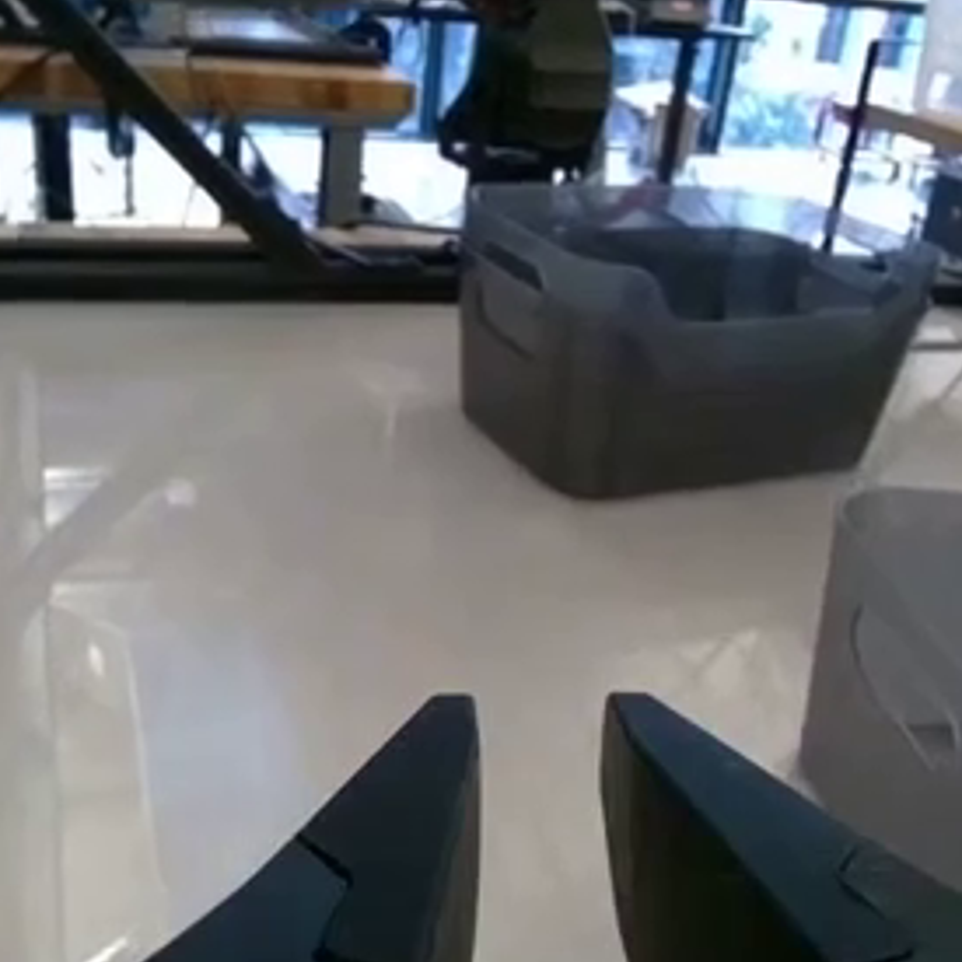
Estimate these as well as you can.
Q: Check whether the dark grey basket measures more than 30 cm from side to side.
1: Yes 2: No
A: 2
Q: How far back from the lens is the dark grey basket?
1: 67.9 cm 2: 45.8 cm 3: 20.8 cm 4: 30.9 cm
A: 2
